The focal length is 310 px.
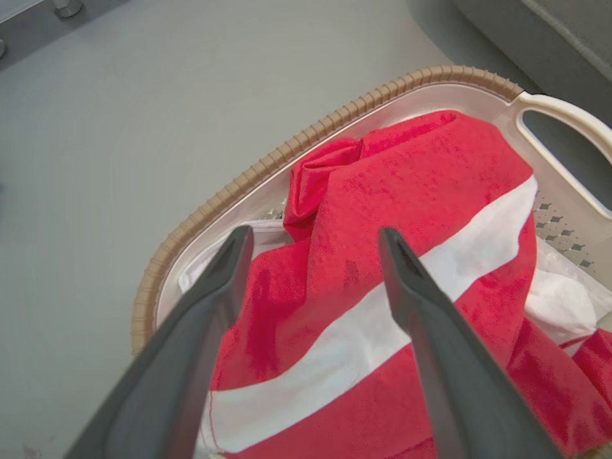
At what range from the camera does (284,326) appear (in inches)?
7.04

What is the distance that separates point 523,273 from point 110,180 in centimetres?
39.1

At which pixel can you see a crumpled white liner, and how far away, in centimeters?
[563, 299], 20.3 centimeters

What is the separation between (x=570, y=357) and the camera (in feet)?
0.542

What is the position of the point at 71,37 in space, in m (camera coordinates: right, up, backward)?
(-0.311, 0.254, -0.385)

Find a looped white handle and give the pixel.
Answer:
(588, 138)

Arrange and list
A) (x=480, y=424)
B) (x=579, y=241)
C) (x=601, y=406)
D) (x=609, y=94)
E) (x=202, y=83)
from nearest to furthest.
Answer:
(x=480, y=424) → (x=601, y=406) → (x=579, y=241) → (x=609, y=94) → (x=202, y=83)

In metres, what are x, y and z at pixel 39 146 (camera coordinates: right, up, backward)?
(-0.311, 0.096, -0.346)

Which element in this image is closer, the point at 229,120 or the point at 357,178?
the point at 357,178

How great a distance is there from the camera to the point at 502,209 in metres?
0.180

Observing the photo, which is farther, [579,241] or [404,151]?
[579,241]

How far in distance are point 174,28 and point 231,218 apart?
34.3 centimetres

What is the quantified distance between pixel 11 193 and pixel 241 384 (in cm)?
35.8

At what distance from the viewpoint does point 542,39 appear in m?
0.289

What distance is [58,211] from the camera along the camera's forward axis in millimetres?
330

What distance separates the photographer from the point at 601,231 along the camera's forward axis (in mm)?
206

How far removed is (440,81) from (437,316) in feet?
0.680

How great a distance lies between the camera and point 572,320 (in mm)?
191

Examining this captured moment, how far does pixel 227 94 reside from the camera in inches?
14.62
